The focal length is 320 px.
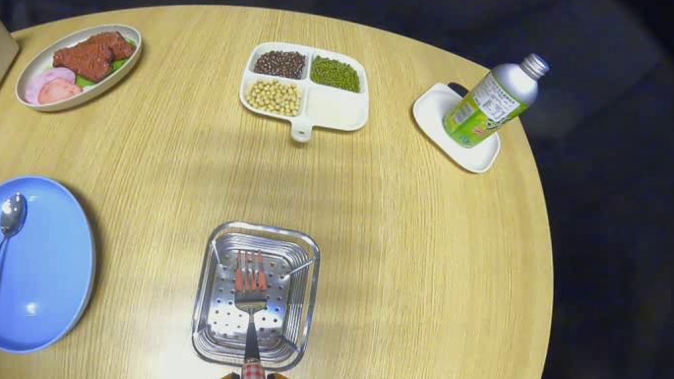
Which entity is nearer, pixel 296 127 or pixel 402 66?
pixel 296 127

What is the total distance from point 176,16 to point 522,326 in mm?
748

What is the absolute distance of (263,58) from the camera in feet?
1.298

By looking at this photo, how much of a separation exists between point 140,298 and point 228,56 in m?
0.374

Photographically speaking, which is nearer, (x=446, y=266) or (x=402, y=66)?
(x=446, y=266)

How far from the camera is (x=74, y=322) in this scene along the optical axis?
183mm

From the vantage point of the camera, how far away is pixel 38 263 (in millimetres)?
208

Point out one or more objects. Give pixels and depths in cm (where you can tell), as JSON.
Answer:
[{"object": "blue plate", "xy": [49, 274], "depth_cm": 20.8}, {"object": "wire cutlery holder", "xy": [216, 293]}, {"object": "desk", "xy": [403, 274], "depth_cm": 31.9}]

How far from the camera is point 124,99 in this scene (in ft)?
1.079

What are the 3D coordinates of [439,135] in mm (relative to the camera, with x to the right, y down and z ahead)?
(139, -86, 415)

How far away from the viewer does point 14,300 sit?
7.04 inches

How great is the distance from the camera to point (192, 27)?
42.4cm

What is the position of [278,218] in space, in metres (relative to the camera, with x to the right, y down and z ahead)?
(-0.056, 0.032, 0.309)

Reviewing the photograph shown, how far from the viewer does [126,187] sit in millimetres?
279

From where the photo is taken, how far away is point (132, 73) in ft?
1.156

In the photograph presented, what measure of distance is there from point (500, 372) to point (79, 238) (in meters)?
0.509

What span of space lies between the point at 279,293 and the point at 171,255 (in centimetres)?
10.9

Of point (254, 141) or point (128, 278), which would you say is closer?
point (128, 278)
